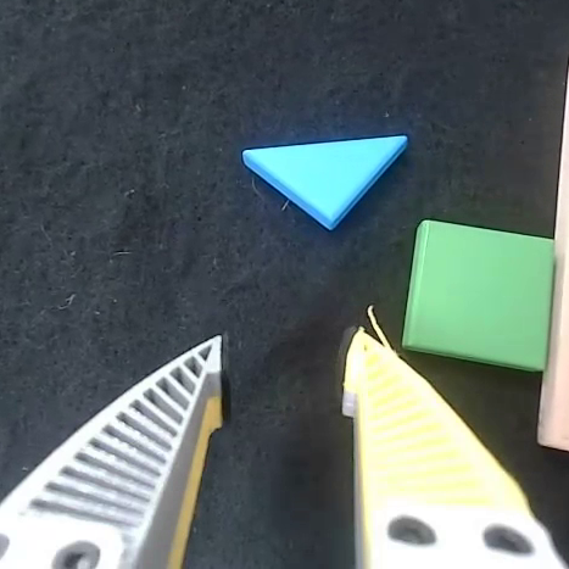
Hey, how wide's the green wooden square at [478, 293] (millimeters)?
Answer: 35 millimeters
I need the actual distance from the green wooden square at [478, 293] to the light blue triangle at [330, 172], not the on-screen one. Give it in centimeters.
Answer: 5.2 centimeters
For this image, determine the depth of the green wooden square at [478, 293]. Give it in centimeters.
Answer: 14.5 centimeters
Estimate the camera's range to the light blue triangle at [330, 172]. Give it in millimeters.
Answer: 159 millimeters
